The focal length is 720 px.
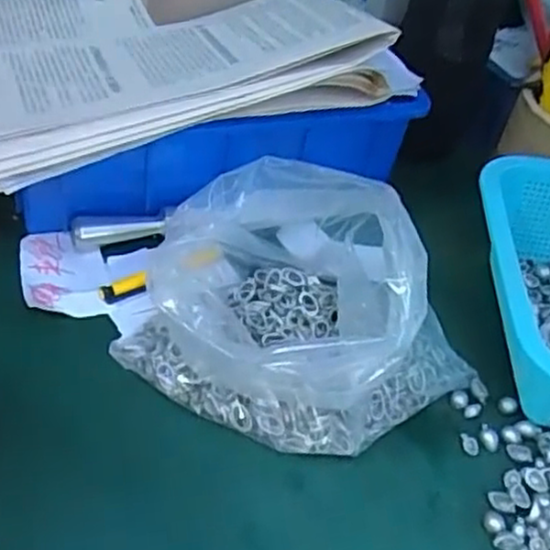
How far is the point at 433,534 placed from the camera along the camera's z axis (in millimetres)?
367

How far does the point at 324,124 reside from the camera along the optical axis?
0.470 metres

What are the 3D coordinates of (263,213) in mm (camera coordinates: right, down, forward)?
(-7, -37, 433)

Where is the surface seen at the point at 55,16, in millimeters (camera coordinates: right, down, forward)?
(-162, -190, 510)

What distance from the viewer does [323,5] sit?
0.495 meters

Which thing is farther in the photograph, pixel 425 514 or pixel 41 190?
pixel 41 190

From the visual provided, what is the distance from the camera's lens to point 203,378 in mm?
388

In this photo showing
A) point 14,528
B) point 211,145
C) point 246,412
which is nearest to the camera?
point 14,528

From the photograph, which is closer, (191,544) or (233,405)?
(191,544)

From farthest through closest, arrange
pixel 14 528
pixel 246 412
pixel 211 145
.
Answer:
1. pixel 211 145
2. pixel 246 412
3. pixel 14 528

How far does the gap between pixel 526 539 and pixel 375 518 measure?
0.073 metres

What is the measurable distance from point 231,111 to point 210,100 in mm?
17

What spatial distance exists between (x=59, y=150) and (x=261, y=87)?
4.85 inches

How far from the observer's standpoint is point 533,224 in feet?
1.601

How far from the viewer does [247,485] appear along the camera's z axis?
1.222ft

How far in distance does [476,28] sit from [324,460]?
306mm

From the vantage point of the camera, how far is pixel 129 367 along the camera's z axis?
0.408 metres

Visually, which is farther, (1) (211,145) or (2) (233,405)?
(1) (211,145)

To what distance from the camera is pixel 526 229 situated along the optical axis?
49.0 cm

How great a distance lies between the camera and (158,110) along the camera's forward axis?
0.398m

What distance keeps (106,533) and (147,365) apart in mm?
91

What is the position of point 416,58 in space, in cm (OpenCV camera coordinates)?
(9.7, -14.9, 49.6)

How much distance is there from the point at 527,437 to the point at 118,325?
239 mm
